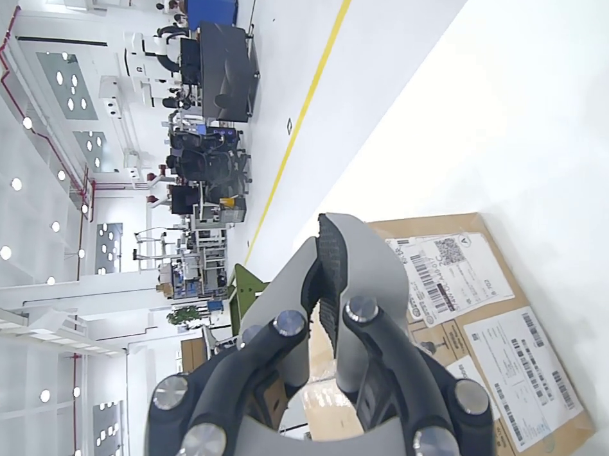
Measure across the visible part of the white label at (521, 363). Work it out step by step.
Real size ≈ 10.4 cm
Edge pixels: (500, 315), (551, 432)
Apparent size = √((551 - 500)² + (432 - 315)²) = 128 px
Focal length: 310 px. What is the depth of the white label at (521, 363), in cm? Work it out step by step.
Depth = focal length × real size / apparent size = 310 × 10.4 / 128 = 25.2 cm
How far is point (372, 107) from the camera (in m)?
1.66
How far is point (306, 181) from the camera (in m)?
2.62
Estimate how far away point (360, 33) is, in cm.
168.5
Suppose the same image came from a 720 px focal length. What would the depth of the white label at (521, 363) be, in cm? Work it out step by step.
Depth = focal length × real size / apparent size = 720 × 10.4 / 128 = 58.5 cm
